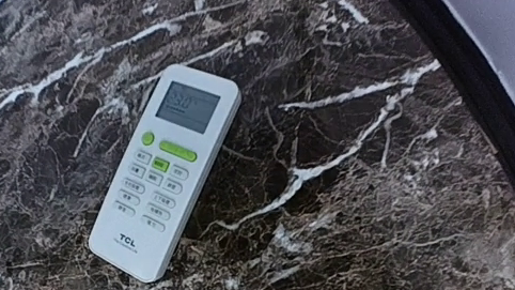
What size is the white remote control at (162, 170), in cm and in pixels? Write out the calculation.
Physical size ≈ 13.8 cm
Edges: (119, 268), (207, 73)
Apparent size = √((207 − 119)² + (268 − 73)²) = 214 px
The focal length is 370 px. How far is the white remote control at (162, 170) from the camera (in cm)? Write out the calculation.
Distance = focal length × physical size ÷ apparent size = 370 × 13.8 ÷ 214 = 23.9 cm
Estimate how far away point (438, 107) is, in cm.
20.4
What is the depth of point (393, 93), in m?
0.212
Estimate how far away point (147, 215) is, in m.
0.225
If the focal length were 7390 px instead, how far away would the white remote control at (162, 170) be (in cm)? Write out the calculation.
Distance = focal length × physical size ÷ apparent size = 7390 × 13.8 ÷ 214 = 476.6 cm
